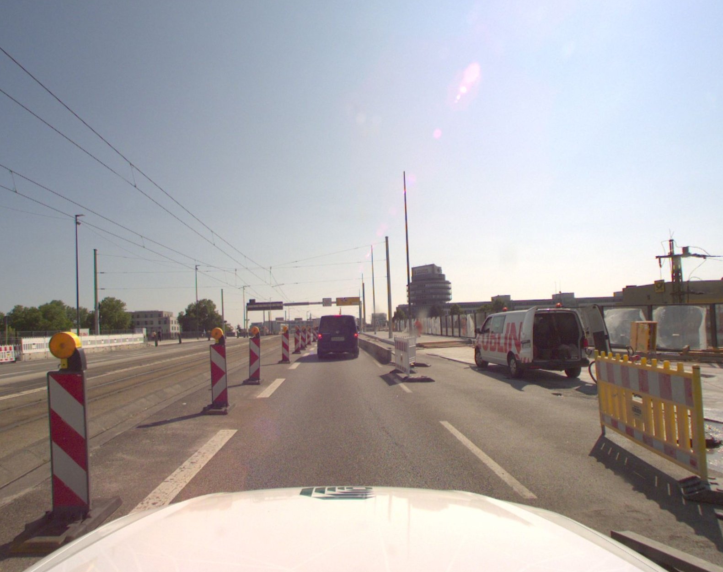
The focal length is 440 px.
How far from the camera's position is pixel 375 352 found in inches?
877

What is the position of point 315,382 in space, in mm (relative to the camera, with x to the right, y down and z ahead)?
(-1235, 2526, 11477)

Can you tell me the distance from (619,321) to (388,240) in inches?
1028

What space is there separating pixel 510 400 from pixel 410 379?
10.8 ft

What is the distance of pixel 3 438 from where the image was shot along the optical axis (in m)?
5.16

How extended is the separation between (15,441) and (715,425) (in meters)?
9.90

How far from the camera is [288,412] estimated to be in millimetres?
7618

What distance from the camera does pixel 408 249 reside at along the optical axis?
32.2 metres

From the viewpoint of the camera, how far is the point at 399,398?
8992 millimetres

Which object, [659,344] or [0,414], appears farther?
[659,344]

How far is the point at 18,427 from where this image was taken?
5.88 m

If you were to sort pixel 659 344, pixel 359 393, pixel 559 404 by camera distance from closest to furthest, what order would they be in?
pixel 559 404 < pixel 359 393 < pixel 659 344

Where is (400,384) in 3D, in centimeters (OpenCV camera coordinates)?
(96, 244, 1111)

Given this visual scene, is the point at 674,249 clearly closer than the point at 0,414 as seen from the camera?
No

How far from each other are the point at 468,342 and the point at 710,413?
2242 centimetres

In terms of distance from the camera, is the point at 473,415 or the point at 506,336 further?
the point at 506,336

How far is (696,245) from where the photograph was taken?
29.0m

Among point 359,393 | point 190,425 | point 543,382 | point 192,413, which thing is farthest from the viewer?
point 543,382

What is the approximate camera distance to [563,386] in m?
11.2

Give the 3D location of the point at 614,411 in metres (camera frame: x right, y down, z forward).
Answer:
(3.13, 1.55, 5.66)

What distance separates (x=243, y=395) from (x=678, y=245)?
29.9 meters

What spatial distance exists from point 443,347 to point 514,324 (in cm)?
1490

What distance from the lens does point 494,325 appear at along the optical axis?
1527 cm
